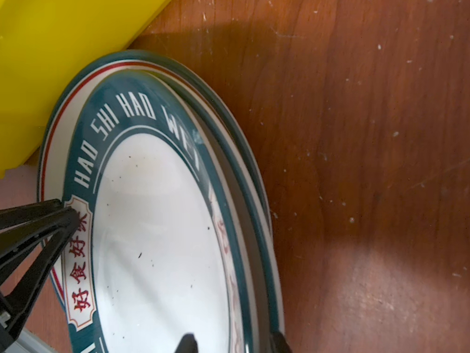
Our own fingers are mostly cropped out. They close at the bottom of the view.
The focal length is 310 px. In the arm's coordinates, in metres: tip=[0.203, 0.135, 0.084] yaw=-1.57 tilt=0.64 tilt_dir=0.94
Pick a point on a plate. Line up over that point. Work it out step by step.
Plate: at (167, 268)
Where the gripper would land: (307, 259)
Offset right in the image ≈ -0.068 m
Offset up in the image ≈ -0.008 m
Image right, in the arm's axes = (cos(yaw), sin(yaw)) = (cos(-1.57), sin(-1.57)) = (0.001, -1.000)
Image up, in the arm's axes = (-sin(yaw), cos(yaw)) = (1.000, 0.001)
Move = offset right · image right + offset up · image up = -0.068 · (0.001, -1.000) + (-0.008) · (1.000, 0.001) = (-0.008, 0.068) m
New position = tip + move = (0.203, 0.135) + (-0.008, 0.068) = (0.195, 0.203) m
Length of the move = √((-0.008)² + 0.068²) = 0.068 m
Lined up before the move (within 0.02 m)? 0.068 ≥ 0.02, so no
